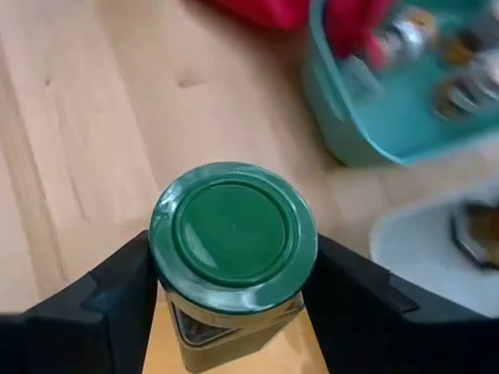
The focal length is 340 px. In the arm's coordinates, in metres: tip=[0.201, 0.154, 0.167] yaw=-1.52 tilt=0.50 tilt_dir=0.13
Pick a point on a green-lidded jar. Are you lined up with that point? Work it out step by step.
Green-lidded jar: pixel (232, 244)
Where the gripper would land: (232, 244)
Error right in the image: about -0.001 m
Error up in the image: about 0.001 m
Image right, in the arm's axes = (cos(yaw), sin(yaw)) = (cos(-1.52), sin(-1.52)) = (0.051, -0.999)
Image up, in the arm's axes = (-sin(yaw), cos(yaw)) = (0.999, 0.051)
Move = error right * image right + error up * image up = -0.001 * (0.051, -0.999) + 0.001 * (0.999, 0.051) = (0.001, 0.001) m
New position = tip + move = (0.201, 0.154) + (0.001, 0.001) = (0.202, 0.155) m
Length of the move = sqrt(0.001^2 + 0.001^2) = 0.001 m
Lined up (within 0.02 m)? 0.001 < 0.02, so yes
